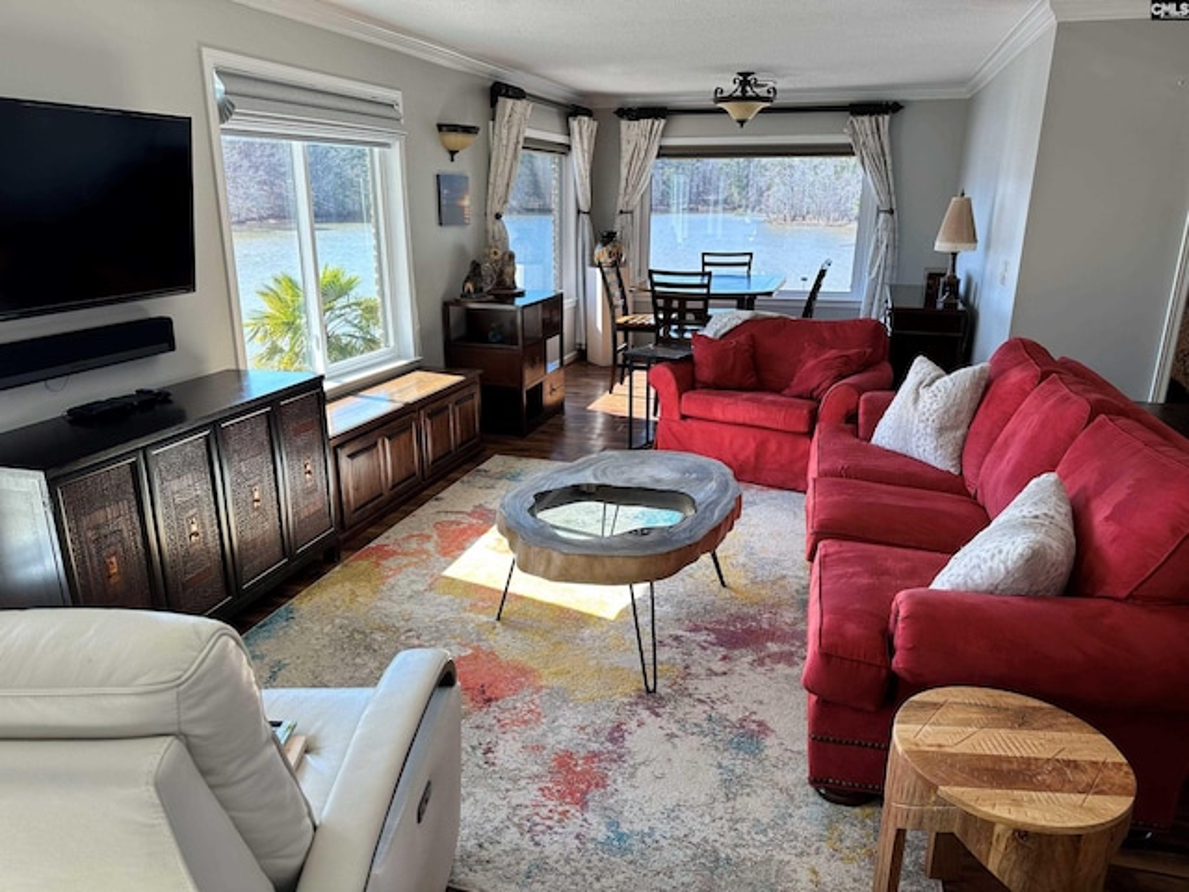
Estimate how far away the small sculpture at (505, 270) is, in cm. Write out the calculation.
Edge pixels: (505, 250), (507, 291)
Real size ≈ 29.4 cm
Apparent size = sqrt((507 - 505)^2 + (291 - 250)^2) = 41 px
Focal length ≈ 800 px
Depth = focal length * real size / apparent size = 800 * 29.4 / 41 = 573.7 cm
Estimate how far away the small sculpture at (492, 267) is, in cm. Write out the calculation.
Edge pixels: (491, 247), (490, 291)
Real size ≈ 31.0 cm
Apparent size = sqrt((491 - 490)^2 + (291 - 247)^2) = 44 px
Depth = focal length * real size / apparent size = 800 * 31.0 / 44 = 563.6 cm
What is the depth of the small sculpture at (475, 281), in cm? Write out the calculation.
Edge pixels: (473, 259), (473, 298)
Real size ≈ 26.6 cm
Apparent size = 298 - 259 = 39 px
Depth = focal length * real size / apparent size = 800 * 26.6 / 39 = 545.6 cm
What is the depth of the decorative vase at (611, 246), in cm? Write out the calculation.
Edge pixels: (609, 230), (609, 265)
Real size ≈ 33.7 cm
Apparent size = 265 - 230 = 35 px
Depth = focal length * real size / apparent size = 800 * 33.7 / 35 = 770.3 cm
